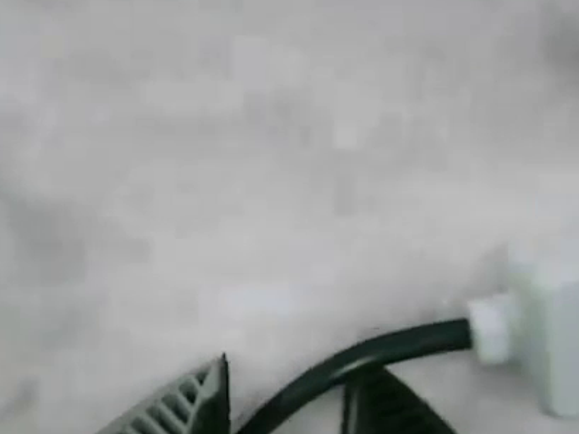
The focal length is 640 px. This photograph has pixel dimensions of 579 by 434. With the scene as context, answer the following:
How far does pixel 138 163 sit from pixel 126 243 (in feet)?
0.047

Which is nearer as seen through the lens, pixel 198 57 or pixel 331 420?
pixel 198 57

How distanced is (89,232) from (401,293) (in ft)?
0.179

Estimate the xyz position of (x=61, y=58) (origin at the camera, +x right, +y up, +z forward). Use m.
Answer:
(-0.035, 0.024, 0.098)

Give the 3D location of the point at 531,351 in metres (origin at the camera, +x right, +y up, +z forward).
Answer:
(0.039, -0.022, 0.105)

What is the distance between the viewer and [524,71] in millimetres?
101

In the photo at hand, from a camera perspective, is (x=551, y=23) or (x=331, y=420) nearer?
(x=551, y=23)

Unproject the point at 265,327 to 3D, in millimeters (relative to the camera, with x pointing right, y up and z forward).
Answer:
(-4, -20, 114)

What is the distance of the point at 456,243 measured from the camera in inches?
4.34

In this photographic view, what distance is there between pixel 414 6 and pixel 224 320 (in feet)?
0.196

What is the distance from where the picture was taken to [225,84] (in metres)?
0.100

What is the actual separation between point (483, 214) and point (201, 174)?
0.154 feet

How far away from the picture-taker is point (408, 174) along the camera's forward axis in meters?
0.106

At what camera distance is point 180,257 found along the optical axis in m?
0.110

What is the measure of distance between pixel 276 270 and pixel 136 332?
0.028 metres

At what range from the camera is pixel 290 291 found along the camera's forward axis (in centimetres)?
11.2

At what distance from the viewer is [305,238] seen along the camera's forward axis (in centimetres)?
10.9

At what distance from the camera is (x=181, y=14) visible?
0.097 metres

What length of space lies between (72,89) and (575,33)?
76 millimetres

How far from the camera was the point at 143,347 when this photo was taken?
11.5cm
